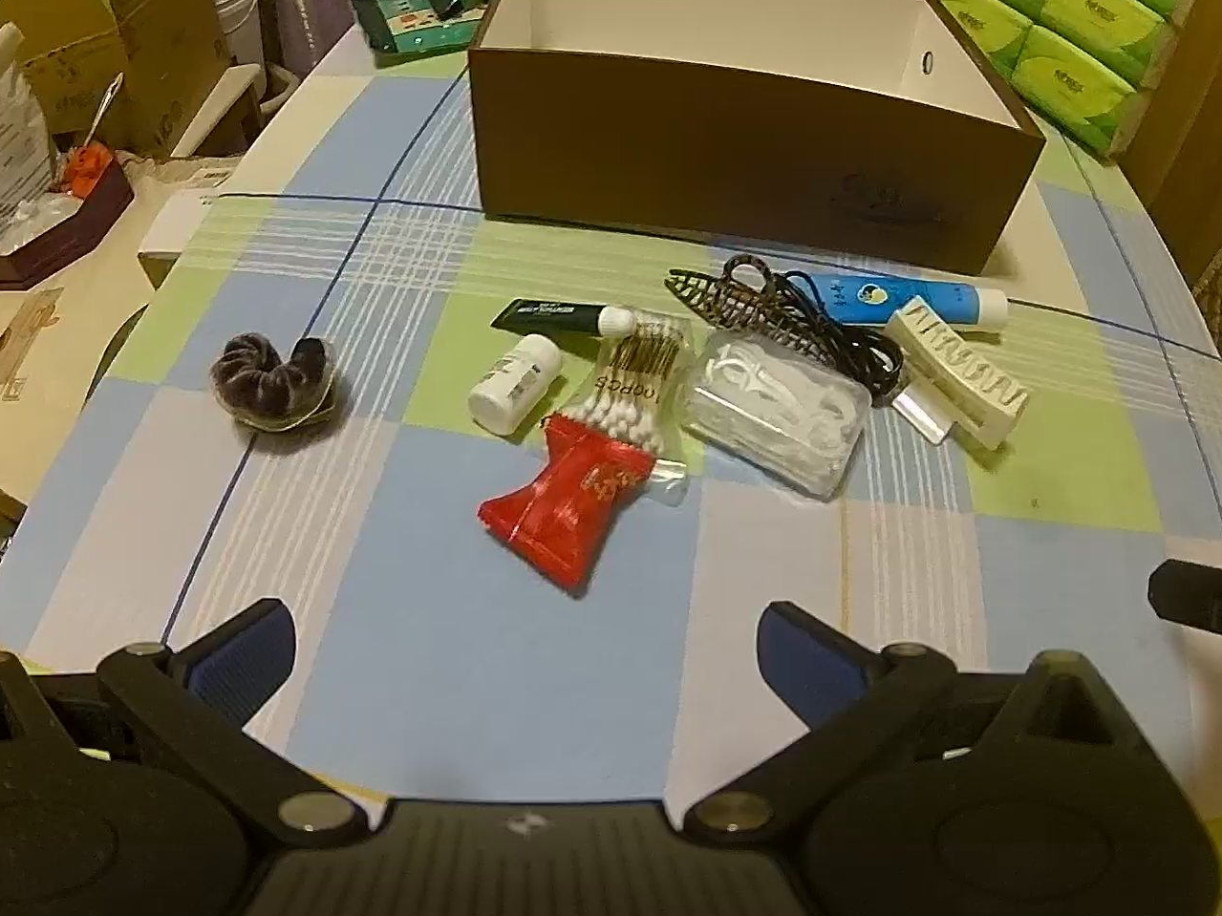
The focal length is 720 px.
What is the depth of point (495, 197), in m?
0.427
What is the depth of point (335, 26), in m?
1.538
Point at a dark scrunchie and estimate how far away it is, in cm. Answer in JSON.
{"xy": [255, 385], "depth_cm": 31.6}
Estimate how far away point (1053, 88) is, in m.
0.508
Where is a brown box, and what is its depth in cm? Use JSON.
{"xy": [648, 83], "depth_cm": 34.3}
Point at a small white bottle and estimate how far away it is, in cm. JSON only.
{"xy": [521, 376], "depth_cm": 33.2}
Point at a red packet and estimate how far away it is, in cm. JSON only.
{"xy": [552, 519], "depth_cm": 29.0}
